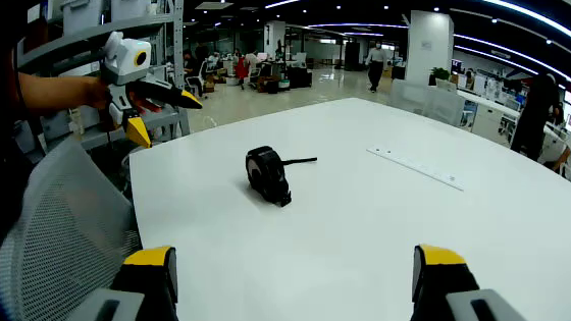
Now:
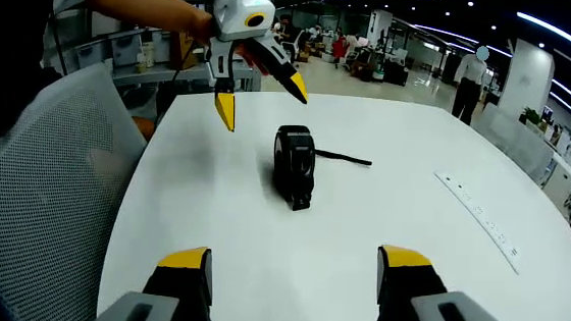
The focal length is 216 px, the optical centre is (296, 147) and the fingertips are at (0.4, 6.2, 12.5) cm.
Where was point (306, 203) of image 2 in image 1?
[288, 198]
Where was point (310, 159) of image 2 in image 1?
[280, 167]
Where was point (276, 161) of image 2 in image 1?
[252, 178]
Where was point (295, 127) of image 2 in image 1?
[261, 149]
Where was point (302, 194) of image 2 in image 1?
[283, 193]
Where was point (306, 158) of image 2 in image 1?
[279, 167]
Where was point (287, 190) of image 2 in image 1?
[271, 194]
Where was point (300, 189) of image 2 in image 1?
[280, 190]
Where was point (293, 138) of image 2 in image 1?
[264, 156]
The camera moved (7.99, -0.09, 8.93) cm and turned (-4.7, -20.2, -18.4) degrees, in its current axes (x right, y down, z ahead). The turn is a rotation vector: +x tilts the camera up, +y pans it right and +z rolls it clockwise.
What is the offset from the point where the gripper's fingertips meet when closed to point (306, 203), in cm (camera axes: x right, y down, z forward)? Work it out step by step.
In image 1: (288, 198)
Lens distortion: small
Corrected for the turn = (288, 198) rotated by (4.7, 20.2, 18.4) degrees = (351, 188)
Disparity in x = 351 − 306 = 45 px
Pixels from centre = 351 − 296 = 55 px
Depth = (focal length × move right − pixels from centre × move ahead) ÷ disparity = (216 × 7.99 − 55 × 8.93) ÷ 45 = (1725.84 − 491.15) ÷ 45 = 1234.69 ÷ 45 = 27.4 cm
Right of the camera ≈ 1.2 cm
Down from the camera ≈ 7.2 cm
From the fingertips = (right, down, depth) − fingertips = (1.2, 7.2, 27.4) − (0.4, 6.2, 12.5) = (0.8, 1.0, 14.9) cm
Is that point where the fingertips would close? no
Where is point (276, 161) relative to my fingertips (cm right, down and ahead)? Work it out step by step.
In image 1: (252, 178)
Lens distortion: small
Corrected for the turn = (252, 178) rotated by (4.7, 20.2, 18.4) degrees = (323, 157)
Disparity in x = 323 − 276 = 47 px
Pixels from centre = 323 − 296 = 27 px
Depth = (focal length × move right − pixels from centre × move ahead) ÷ disparity = (216 × 7.99 − 27 × 8.93) ÷ 47 = (1725.84 − 241.11) ÷ 47 = 1484.73 ÷ 47 = 31.6 cm
Right of the camera = (x − centre x) × depth ÷ focal length = (276 − 296) × 31.6 ÷ 216 = -2.9 cm
Down from the camera = (y − centre y) × depth ÷ focal length = (161 − 147) × 31.6 ÷ 216 = 2.0 cm
From the fingertips = (right, down, depth) − fingertips = (-2.9, 2.0, 31.6) − (0.4, 6.2, 12.5) = (-3.3, -4.2, 19.1) cm
Is that point where the fingertips would close? no
